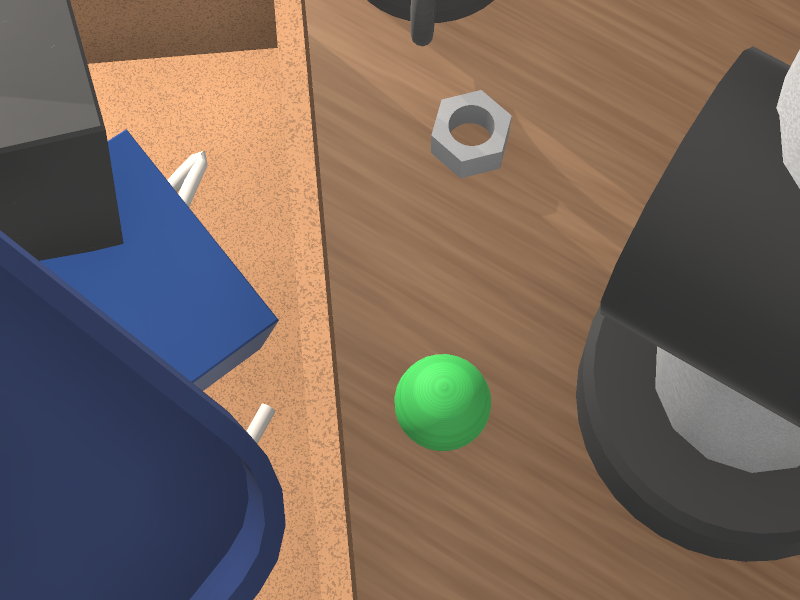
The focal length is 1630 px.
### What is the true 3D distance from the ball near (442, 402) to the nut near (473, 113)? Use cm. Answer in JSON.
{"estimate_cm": 15.0}

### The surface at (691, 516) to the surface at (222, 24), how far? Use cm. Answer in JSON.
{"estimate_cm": 29.9}

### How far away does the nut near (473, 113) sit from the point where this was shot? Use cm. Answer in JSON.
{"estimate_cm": 73.1}

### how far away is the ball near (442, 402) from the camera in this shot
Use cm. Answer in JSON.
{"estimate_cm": 64.9}

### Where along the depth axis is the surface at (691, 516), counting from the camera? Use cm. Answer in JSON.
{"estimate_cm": 63.6}

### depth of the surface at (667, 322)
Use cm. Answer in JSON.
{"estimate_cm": 53.3}

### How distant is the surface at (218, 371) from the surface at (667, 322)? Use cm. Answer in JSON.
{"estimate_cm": 20.9}

